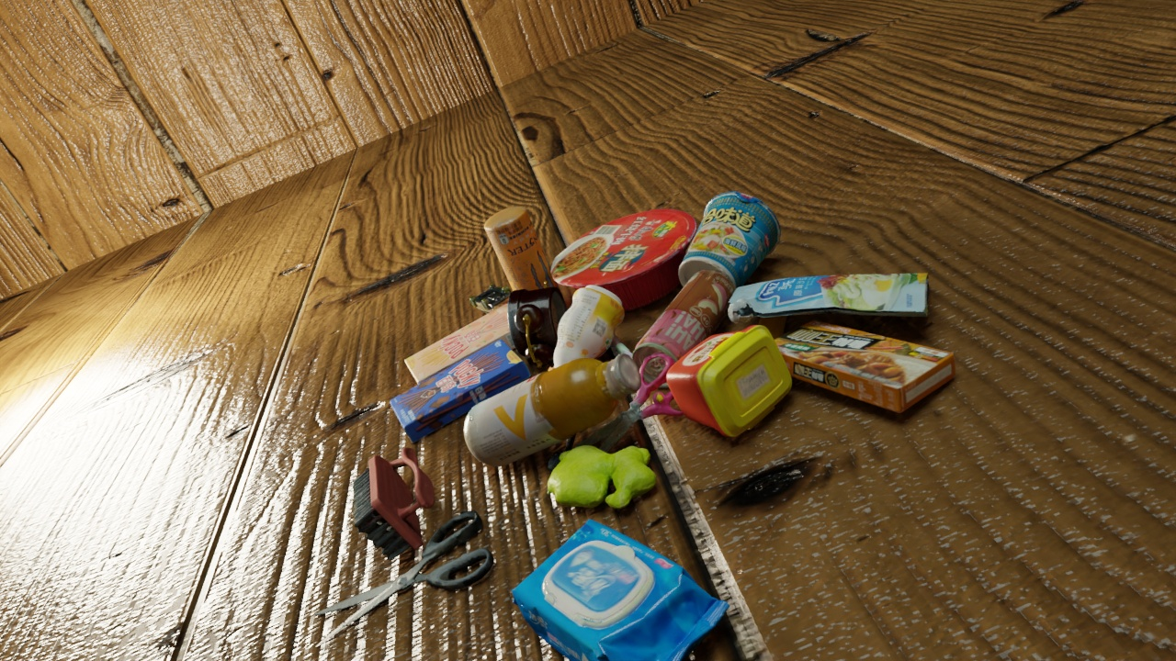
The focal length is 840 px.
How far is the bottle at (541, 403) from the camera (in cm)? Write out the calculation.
Opposite edges: (466, 445), (638, 369)
Actual span across the view ~ 18.0 cm
Apparent span = sqrt((638 - 466)**2 + (445 - 369)**2) = 188 px
Depth = focal length * actual span / apparent span = 840 * 18.0 / 188 = 80.4 cm
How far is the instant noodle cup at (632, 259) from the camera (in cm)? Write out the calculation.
Opposite edges: (553, 280), (697, 223)
Actual span across the view ~ 19.7 cm
Apparent span = sqrt((697 - 553)**2 + (280 - 223)**2) = 155 px
Depth = focal length * actual span / apparent span = 840 * 19.7 / 155 = 106.8 cm
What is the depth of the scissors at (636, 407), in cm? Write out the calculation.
Opposite edges: (671, 359), (599, 448)
Actual span across the view ~ 11.0 cm
Apparent span = sqrt((671 - 599)**2 + (448 - 359)**2) = 114 px
Depth = focal length * actual span / apparent span = 840 * 11.0 / 114 = 81.1 cm
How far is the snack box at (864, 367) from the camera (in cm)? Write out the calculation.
Opposite edges: (775, 340), (949, 381)
Actual span across the view ~ 15.9 cm
Apparent span = sqrt((949 - 775)**2 + (381 - 340)**2) = 179 px
Depth = focal length * actual span / apparent span = 840 * 15.9 / 179 = 74.6 cm
